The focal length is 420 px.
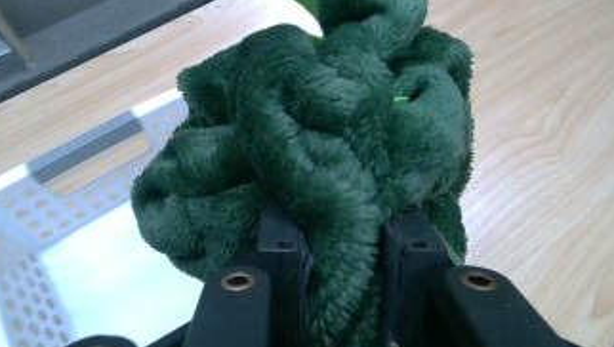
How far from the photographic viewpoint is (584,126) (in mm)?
375

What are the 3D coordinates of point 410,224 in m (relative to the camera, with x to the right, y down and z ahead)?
(0.021, 0.010, 0.085)

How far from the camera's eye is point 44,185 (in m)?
0.28

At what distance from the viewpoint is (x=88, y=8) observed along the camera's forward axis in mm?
1394

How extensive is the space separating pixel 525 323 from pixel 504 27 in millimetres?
457

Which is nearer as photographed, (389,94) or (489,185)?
(389,94)

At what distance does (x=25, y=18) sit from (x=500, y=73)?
1548 millimetres

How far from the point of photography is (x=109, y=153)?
29.4 cm

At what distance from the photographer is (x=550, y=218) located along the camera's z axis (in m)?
0.33

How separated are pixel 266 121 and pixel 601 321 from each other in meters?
0.31

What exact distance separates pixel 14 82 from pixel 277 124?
56.86 inches

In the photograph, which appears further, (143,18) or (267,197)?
(143,18)

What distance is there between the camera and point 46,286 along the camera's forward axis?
0.949 feet

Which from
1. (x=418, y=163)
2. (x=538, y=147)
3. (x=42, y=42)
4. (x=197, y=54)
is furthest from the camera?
(x=42, y=42)

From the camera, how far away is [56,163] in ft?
0.90

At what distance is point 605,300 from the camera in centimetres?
29.2

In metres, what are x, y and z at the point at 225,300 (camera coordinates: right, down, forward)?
(-0.013, 0.020, 0.065)

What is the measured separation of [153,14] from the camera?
4.503ft

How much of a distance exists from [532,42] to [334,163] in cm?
43.6

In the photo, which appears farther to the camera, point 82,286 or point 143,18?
point 143,18

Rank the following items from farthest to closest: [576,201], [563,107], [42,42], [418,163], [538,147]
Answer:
1. [42,42]
2. [563,107]
3. [538,147]
4. [576,201]
5. [418,163]

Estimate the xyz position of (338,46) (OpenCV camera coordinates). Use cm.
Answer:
(0.6, -2.7, 8.9)

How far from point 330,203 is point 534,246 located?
291 millimetres
